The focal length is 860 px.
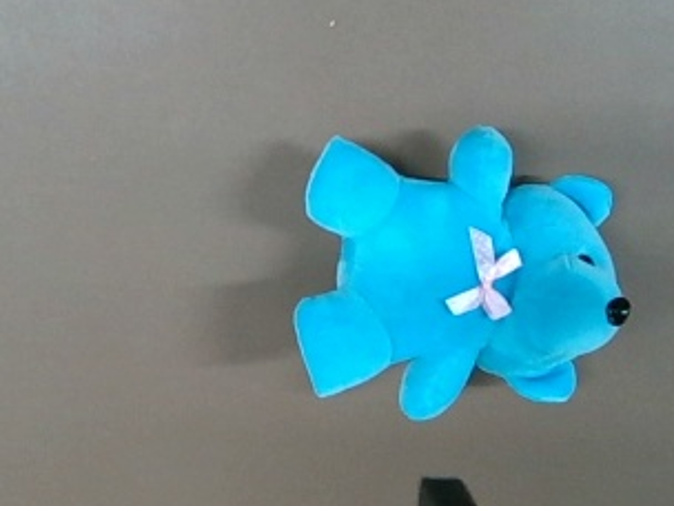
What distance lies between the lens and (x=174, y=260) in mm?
544

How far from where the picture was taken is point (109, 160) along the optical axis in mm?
526

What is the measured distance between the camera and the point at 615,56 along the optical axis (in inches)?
21.07

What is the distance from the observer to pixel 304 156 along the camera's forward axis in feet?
1.839

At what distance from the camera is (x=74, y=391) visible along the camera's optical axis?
559 millimetres

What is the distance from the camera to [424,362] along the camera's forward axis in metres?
0.536

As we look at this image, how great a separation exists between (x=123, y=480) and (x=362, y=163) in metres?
0.269

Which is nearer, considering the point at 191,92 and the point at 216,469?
the point at 191,92

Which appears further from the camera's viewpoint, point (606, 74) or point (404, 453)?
point (404, 453)

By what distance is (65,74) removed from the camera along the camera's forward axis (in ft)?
1.675

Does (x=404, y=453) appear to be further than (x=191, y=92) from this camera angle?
Yes

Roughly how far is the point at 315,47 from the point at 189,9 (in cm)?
8.0

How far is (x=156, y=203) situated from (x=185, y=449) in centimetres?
16.8

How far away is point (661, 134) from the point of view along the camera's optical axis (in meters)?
0.548

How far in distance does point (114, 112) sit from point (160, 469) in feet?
0.789

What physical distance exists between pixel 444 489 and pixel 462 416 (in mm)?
470

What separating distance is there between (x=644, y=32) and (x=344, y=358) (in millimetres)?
264

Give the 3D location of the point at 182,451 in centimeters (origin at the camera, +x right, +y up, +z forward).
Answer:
(-10.4, -13.3, 57.5)

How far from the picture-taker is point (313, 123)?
53.7cm

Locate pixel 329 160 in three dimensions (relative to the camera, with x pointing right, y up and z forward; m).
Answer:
(-0.005, 0.054, 0.507)

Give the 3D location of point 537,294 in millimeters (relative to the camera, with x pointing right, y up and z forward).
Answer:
(115, -23, 524)
